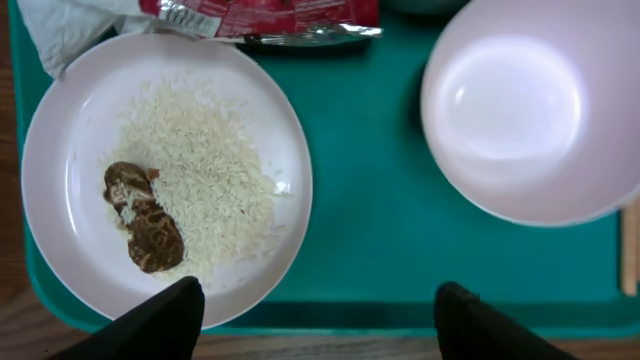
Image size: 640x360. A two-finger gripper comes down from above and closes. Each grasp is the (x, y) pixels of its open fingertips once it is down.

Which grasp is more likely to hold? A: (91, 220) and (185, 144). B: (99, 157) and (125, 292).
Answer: A

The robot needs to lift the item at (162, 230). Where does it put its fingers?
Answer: [[143, 147], [164, 285]]

